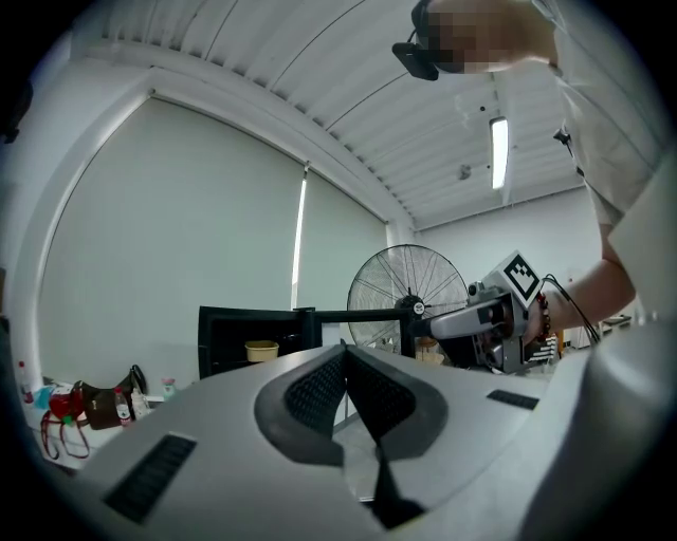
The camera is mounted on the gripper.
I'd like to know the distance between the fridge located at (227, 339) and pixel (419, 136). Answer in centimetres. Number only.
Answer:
257
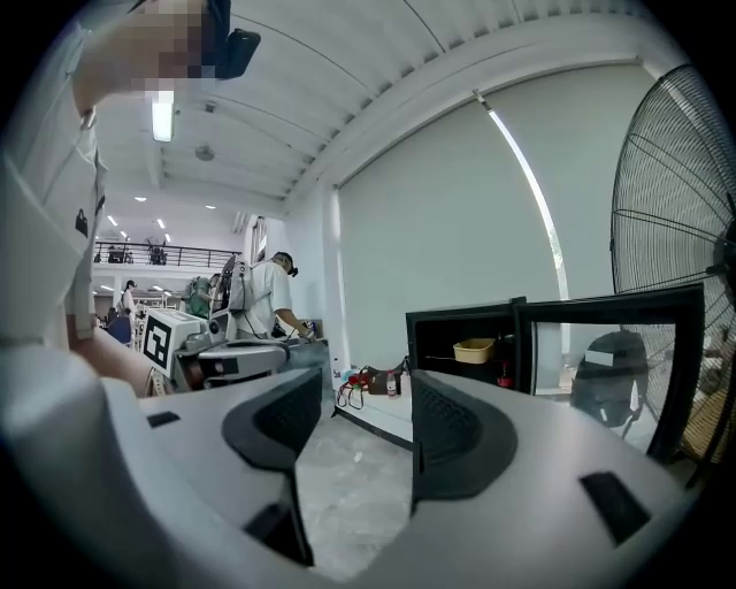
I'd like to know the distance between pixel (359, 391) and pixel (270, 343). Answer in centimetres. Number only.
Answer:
136
